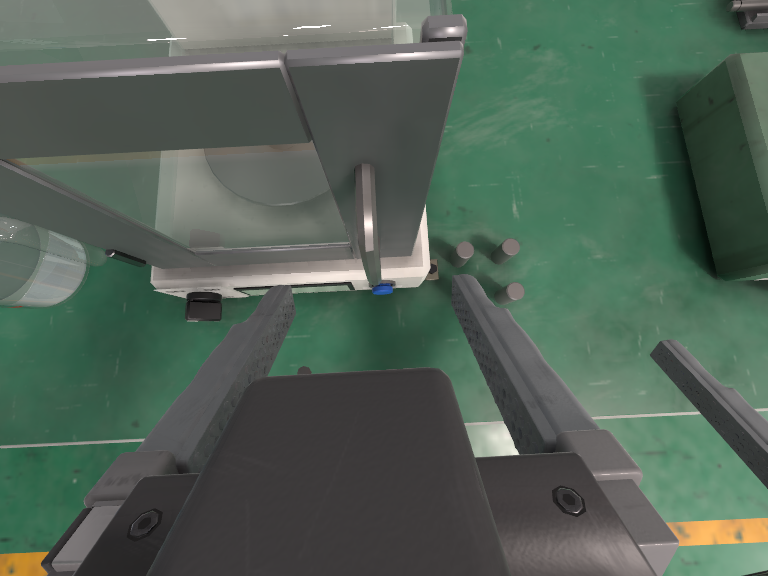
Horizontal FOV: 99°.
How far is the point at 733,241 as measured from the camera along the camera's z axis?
370mm

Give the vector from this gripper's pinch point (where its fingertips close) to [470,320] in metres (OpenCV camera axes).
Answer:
(0.041, 0.010, -0.036)

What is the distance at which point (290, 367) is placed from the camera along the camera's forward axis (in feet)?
1.26

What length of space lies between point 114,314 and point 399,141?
436 millimetres

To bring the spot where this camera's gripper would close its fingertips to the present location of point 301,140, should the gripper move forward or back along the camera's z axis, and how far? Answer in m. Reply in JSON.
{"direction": "back", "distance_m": 0.034}

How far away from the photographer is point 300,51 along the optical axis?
0.325 feet

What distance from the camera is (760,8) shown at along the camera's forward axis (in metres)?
0.44

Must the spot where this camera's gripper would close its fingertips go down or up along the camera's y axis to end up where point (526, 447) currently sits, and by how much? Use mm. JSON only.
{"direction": "down", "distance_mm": 38}

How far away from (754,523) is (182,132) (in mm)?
1810

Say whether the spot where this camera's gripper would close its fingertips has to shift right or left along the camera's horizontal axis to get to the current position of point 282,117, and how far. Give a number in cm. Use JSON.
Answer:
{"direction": "left", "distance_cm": 3.2}

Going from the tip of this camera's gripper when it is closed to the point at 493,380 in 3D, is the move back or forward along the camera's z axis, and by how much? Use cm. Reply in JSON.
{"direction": "back", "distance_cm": 6.0}

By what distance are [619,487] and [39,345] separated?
0.57 meters

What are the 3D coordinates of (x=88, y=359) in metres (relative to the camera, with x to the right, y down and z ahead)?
(-0.353, 0.085, 0.390)

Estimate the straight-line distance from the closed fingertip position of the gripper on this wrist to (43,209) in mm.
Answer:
191

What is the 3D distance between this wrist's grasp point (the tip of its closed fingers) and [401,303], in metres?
0.23

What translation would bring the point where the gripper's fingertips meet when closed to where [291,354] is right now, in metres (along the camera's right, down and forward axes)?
(-0.104, 0.075, 0.220)

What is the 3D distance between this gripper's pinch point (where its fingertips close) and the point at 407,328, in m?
0.23

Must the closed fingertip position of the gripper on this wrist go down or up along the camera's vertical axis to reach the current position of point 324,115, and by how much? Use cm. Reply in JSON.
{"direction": "up", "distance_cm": 6.7}

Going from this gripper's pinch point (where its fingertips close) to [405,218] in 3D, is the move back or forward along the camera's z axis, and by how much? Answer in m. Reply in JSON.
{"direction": "forward", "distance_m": 0.053}

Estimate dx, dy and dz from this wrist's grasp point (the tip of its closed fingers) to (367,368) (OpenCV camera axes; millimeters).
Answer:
(-14, 91, 215)
